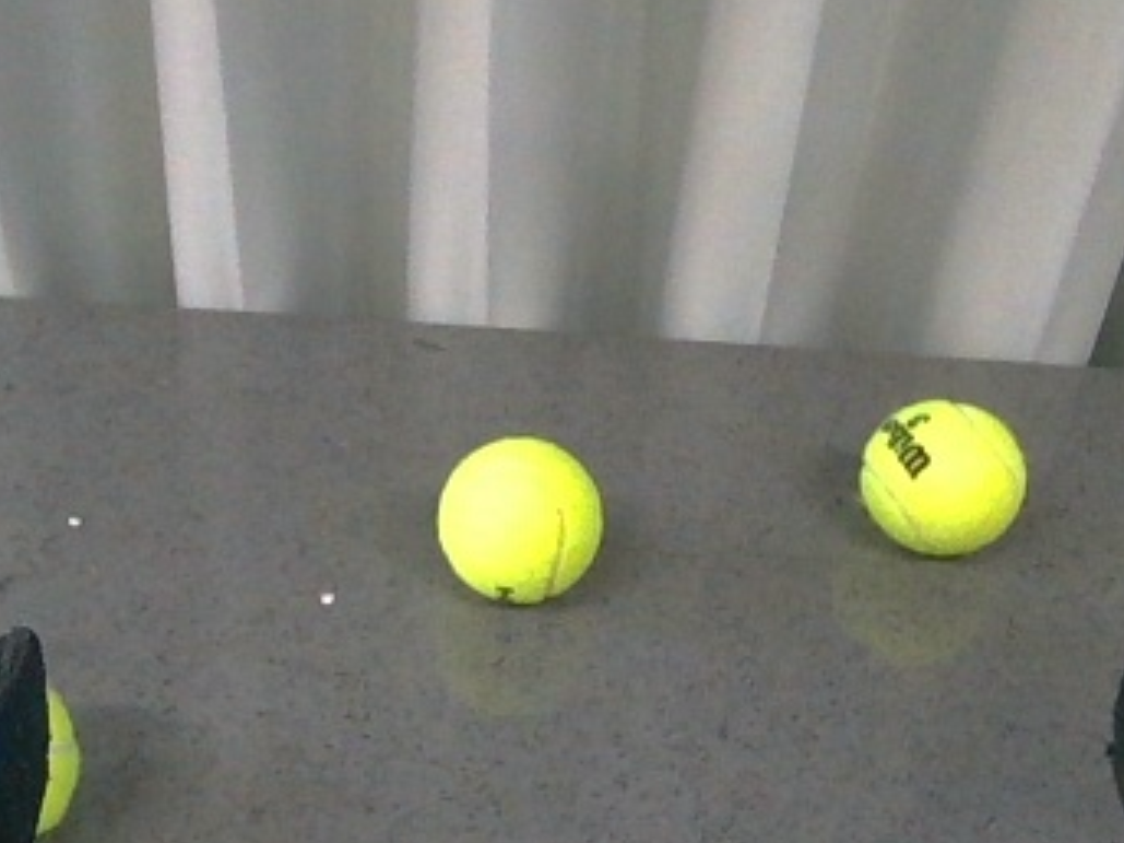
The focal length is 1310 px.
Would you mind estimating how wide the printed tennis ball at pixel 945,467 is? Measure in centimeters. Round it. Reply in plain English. Width-wise, the printed tennis ball at pixel 945,467 comes in at 7 centimeters.
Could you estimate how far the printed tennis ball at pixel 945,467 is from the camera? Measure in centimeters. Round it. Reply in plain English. The depth of the printed tennis ball at pixel 945,467 is 56 centimeters.
